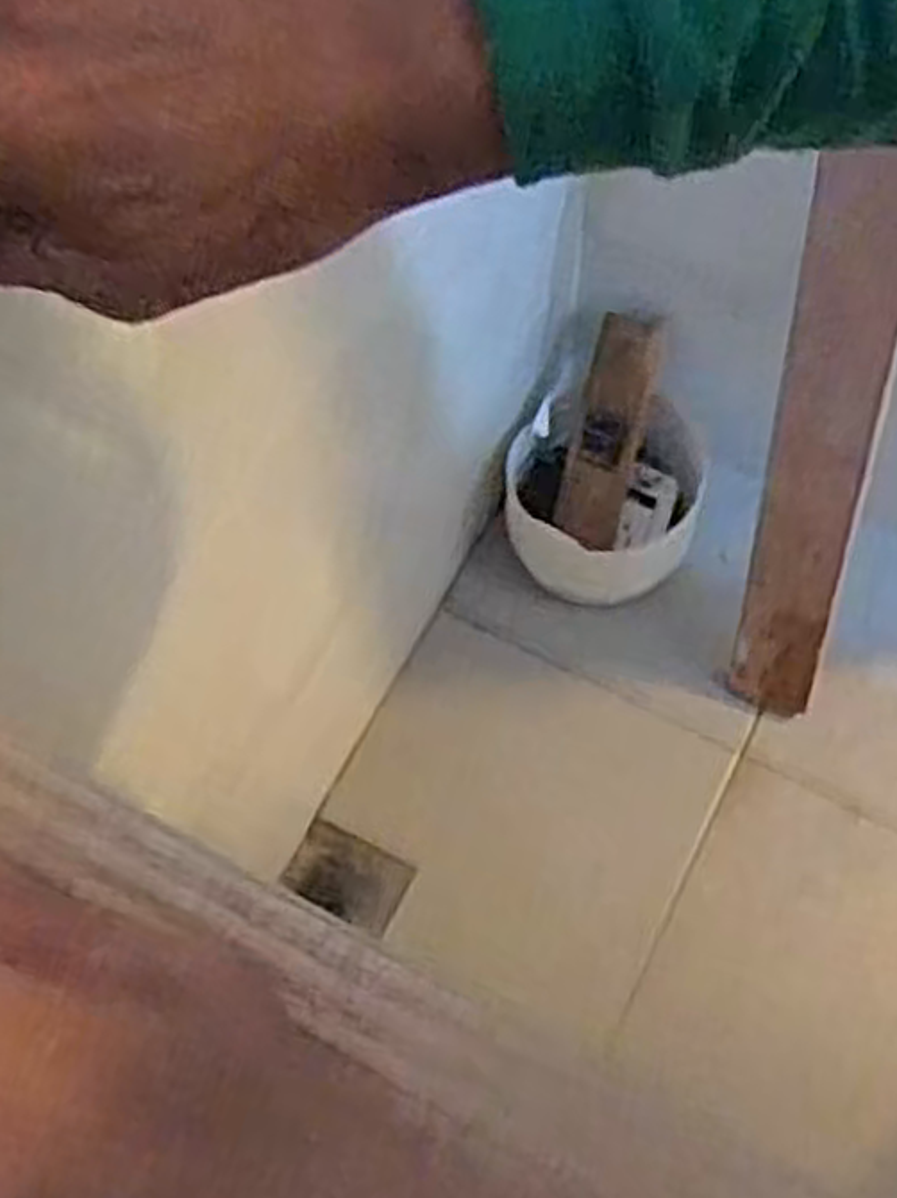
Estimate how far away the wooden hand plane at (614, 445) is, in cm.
122.2
